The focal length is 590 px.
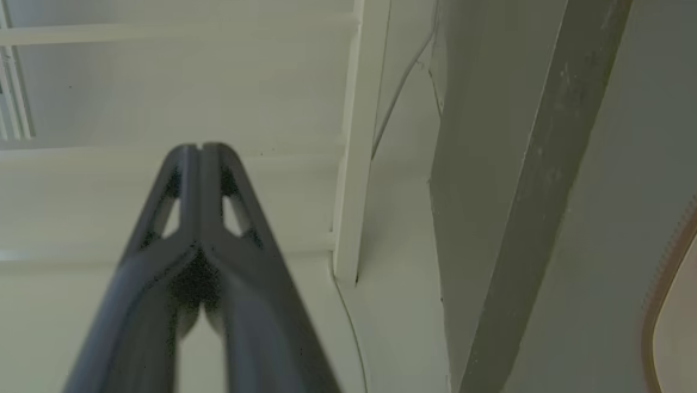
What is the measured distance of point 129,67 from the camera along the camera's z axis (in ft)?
3.26

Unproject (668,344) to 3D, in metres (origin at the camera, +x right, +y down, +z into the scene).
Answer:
(0.238, 0.110, 0.545)

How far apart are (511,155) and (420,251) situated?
31.5 centimetres

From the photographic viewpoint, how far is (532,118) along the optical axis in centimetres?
78.5

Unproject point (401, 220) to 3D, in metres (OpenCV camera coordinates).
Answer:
(0.088, 0.039, 1.106)

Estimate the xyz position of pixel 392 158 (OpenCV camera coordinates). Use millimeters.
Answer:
(75, -71, 1111)

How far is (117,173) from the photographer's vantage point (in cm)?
99.0

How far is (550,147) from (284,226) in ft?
1.41

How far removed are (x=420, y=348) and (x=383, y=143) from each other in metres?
0.35

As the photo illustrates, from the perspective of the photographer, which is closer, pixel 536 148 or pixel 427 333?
pixel 536 148

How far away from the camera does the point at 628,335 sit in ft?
2.59

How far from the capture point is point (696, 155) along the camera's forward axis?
66.0cm

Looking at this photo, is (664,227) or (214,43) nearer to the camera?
(664,227)

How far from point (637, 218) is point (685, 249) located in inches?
10.24

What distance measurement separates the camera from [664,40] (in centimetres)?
67.4

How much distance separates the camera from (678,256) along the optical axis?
19.97 inches

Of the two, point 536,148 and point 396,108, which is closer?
point 536,148

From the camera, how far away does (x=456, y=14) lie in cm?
95.2

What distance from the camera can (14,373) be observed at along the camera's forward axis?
0.91 metres

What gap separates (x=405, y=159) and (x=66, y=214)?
61.6cm

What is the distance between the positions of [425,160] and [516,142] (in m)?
0.31
